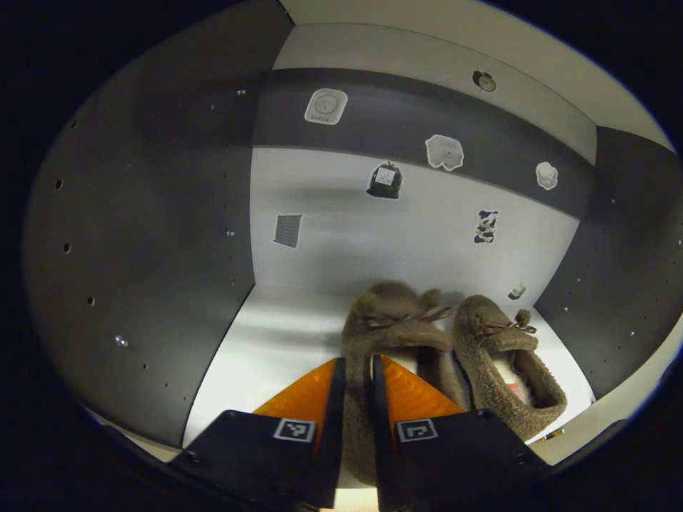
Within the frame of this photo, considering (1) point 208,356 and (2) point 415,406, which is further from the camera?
(1) point 208,356

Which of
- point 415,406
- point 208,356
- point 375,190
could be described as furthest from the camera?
point 375,190

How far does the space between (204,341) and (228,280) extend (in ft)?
0.265

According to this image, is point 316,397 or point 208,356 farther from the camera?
point 208,356

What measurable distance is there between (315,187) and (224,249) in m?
0.125

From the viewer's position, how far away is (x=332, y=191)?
0.811ft

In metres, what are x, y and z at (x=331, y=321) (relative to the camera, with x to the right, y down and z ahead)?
(-0.013, 0.091, 0.267)

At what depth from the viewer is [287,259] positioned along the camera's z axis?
29.3cm

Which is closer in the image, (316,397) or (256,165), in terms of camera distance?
(316,397)

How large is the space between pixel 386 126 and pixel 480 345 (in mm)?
272

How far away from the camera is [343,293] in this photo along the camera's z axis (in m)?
0.316

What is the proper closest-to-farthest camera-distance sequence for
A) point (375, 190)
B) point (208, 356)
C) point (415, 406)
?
point (415, 406) → point (208, 356) → point (375, 190)

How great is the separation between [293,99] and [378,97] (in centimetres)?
9.2

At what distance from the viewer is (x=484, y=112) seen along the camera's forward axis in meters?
0.179

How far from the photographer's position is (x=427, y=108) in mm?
189

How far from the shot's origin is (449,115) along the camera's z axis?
189 millimetres

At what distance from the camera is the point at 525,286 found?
0.999 ft

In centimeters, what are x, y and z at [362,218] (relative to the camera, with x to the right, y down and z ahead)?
(2.4, -5.0, 26.2)

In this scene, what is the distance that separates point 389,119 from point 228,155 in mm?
170

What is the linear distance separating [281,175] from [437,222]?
196mm

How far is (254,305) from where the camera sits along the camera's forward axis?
272 millimetres

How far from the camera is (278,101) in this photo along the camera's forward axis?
19.1cm

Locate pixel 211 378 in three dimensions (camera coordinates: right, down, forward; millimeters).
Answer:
(-130, 135, 166)
